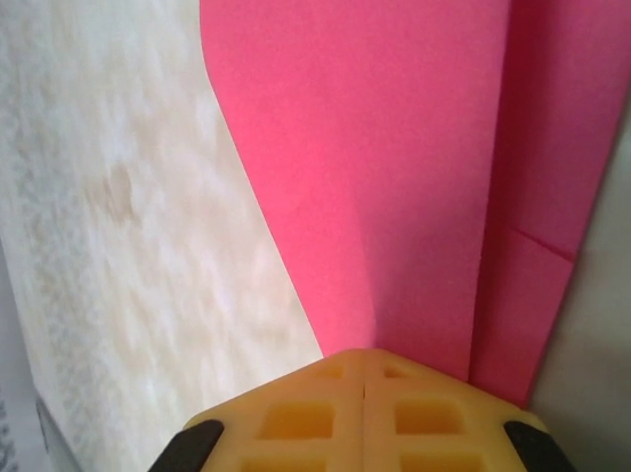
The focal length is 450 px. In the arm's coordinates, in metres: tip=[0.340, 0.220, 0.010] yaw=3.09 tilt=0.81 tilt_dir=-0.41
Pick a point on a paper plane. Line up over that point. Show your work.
Paper plane: pixel (375, 130)
Going straight down, the gripper lands at: (375, 368)
Error right in the picture ≈ 0.002 m
Error up in the picture ≈ 0.050 m
Picture right, in the arm's axes = (cos(yaw), sin(yaw)) = (cos(3.09), sin(3.09)) = (-0.999, 0.052)
Picture up, in the arm's axes = (-sin(yaw), cos(yaw)) = (-0.052, -0.999)
Move = error right · picture right + error up · picture up = 0.002 · (-0.999, 0.052) + 0.050 · (-0.052, -0.999) = (-0.005, -0.050) m
New position = tip + move = (0.340, 0.220) + (-0.005, -0.050) = (0.335, 0.170) m
Length of the move = √((-0.005)² + (-0.050)²) = 0.050 m
Lined up before the move (within 0.02 m)? 0.050 ≥ 0.02, so no
